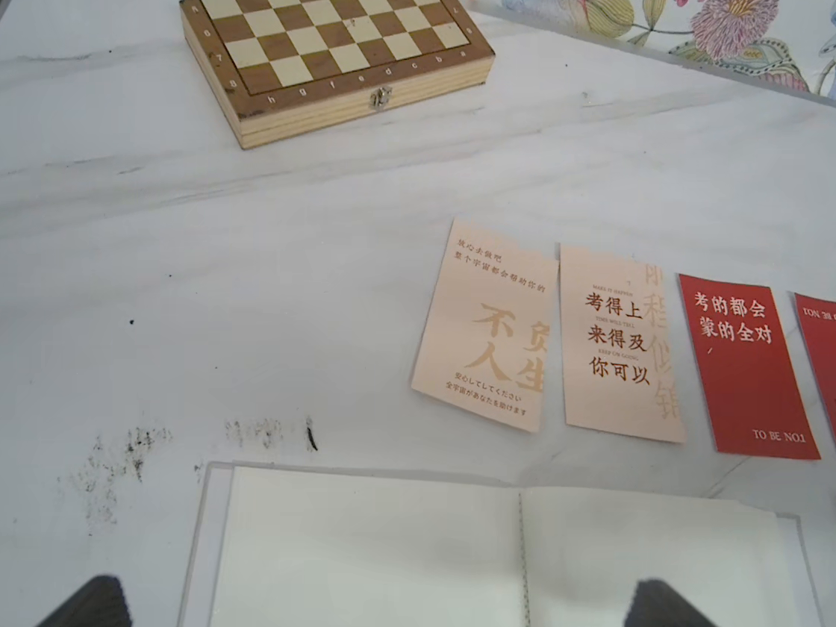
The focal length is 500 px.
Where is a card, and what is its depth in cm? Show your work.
Position in the image: (620, 390)
Endpoints: (615, 256), (626, 434)
Size in pixels = √((626 − 615)² + (434 − 256)²) = 178 px
Real size ≈ 14.1 cm
Depth = focal length × real size ÷ size in pixels = 500 × 14.1 ÷ 178 = 39.6 cm
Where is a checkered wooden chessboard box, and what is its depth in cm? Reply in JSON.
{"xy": [312, 54], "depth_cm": 39.7}
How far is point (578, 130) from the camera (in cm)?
47.5
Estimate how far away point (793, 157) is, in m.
0.530
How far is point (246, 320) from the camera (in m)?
0.333
